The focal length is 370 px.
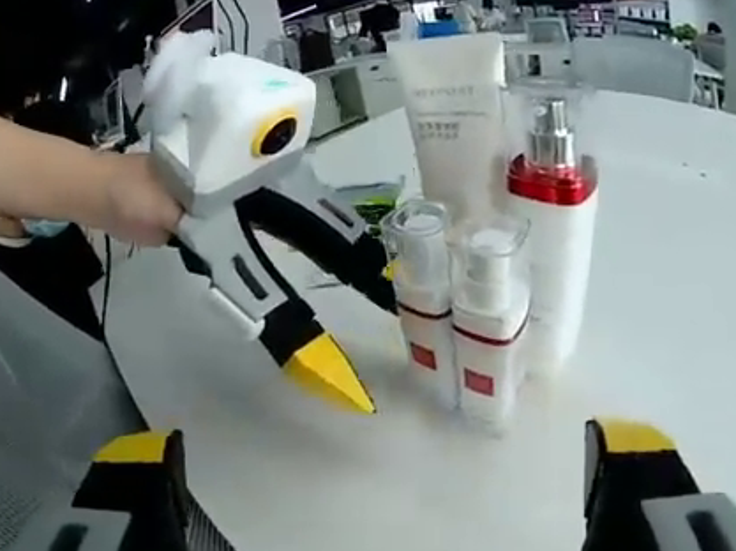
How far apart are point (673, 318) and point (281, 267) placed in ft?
1.172

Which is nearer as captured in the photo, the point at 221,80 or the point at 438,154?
the point at 221,80

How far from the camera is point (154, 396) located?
26.0 centimetres

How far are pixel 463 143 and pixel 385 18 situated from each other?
3.999 meters

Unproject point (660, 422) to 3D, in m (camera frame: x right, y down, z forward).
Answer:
(0.164, 0.086, 0.149)

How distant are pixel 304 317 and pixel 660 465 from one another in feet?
0.504

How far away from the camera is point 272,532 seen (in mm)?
160

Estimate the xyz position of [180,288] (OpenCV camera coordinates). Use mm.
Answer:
(-217, 16, 392)

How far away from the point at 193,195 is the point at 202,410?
16.7 cm

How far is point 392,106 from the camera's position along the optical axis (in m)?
2.765

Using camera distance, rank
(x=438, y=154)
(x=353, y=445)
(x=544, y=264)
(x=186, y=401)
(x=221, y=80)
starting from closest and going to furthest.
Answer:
(x=221, y=80) → (x=544, y=264) → (x=438, y=154) → (x=353, y=445) → (x=186, y=401)

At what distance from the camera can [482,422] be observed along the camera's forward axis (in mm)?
178

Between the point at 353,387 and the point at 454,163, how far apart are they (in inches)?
4.67

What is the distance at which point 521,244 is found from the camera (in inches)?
4.78

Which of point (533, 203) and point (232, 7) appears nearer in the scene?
point (533, 203)

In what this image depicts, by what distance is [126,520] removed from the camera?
0.183ft

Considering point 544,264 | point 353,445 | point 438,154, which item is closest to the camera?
point 544,264

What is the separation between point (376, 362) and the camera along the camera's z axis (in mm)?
246

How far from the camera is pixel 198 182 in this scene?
0.480ft

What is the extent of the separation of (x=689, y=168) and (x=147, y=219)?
605mm

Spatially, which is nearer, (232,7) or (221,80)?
(221,80)

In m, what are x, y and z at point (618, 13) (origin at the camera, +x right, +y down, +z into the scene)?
(2.944, -3.107, 2.807)

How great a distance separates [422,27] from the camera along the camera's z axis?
2390 millimetres
